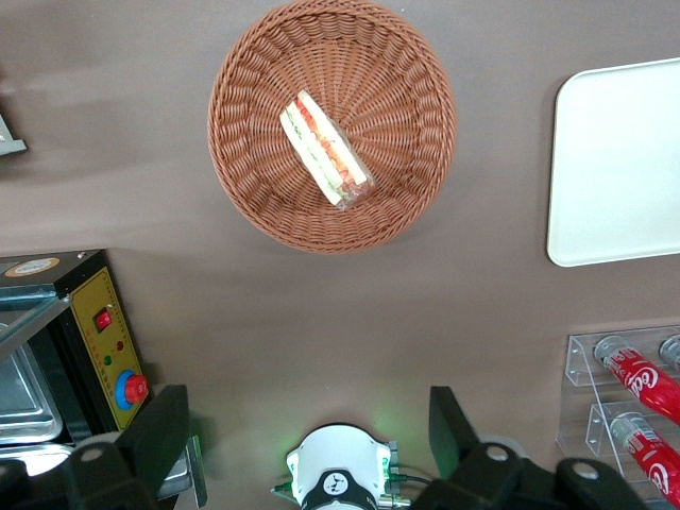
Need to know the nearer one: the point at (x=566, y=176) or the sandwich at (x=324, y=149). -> The sandwich at (x=324, y=149)
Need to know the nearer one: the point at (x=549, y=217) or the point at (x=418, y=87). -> The point at (x=418, y=87)
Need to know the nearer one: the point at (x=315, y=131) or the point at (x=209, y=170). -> The point at (x=315, y=131)
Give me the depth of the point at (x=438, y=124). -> Approximately 49.2 centimetres
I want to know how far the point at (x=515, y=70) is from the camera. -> Approximately 50.8 centimetres
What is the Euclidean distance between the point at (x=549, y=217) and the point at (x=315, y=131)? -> Approximately 35.5 centimetres
